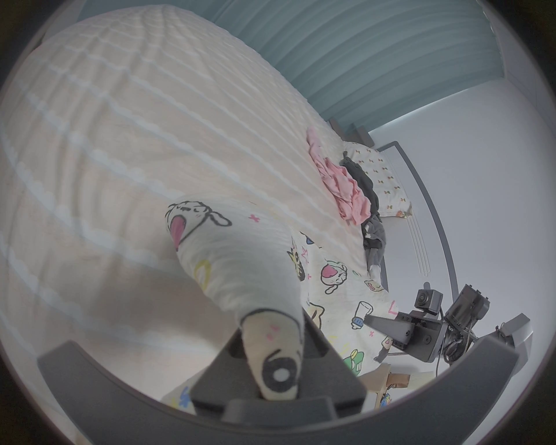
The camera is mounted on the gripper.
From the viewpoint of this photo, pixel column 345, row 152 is 845 mm away.
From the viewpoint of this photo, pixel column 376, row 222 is 668 mm away.
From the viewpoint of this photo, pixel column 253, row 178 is 261 mm away.
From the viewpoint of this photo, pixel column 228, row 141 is 245 mm away.
